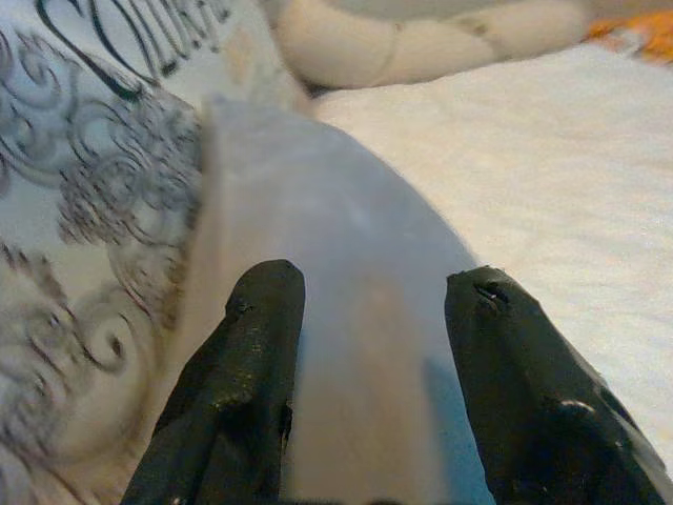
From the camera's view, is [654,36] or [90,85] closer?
[90,85]

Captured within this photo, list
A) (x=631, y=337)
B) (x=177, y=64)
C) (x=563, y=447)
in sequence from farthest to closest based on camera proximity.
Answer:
(x=631, y=337), (x=177, y=64), (x=563, y=447)

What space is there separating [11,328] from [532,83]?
0.94 meters

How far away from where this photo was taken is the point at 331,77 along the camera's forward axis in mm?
960

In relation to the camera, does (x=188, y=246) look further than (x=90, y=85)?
Yes

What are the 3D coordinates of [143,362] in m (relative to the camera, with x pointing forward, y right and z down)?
(0.169, -0.078, 0.042)

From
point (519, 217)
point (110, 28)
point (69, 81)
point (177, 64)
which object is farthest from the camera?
point (519, 217)

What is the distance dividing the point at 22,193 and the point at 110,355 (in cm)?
6.2

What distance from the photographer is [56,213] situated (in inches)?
5.93

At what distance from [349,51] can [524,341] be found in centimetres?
96.9

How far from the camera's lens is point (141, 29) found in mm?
257

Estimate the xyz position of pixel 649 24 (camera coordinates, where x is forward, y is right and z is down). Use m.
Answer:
(0.966, 0.698, -0.522)

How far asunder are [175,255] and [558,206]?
1.567 feet

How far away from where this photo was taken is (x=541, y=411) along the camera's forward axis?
0.204ft

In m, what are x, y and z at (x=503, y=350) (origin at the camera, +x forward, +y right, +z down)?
(0.073, 0.028, 0.016)

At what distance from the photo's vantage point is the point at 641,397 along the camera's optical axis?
1.076 ft

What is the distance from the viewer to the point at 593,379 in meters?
0.06

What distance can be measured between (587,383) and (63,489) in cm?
13.8

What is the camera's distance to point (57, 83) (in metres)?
0.17

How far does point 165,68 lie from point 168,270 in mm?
145

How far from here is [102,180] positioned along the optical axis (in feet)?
0.58

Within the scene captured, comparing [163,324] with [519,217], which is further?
[519,217]

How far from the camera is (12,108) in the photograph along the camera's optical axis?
0.478ft
